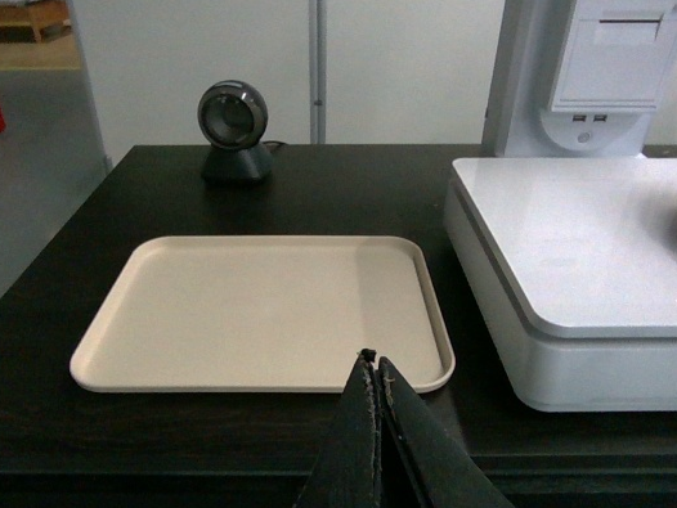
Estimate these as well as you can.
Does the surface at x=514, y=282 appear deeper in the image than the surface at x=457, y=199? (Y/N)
N
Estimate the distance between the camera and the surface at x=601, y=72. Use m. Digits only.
0.553
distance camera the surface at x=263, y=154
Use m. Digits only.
0.719
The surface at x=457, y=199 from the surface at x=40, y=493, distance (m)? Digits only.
0.427
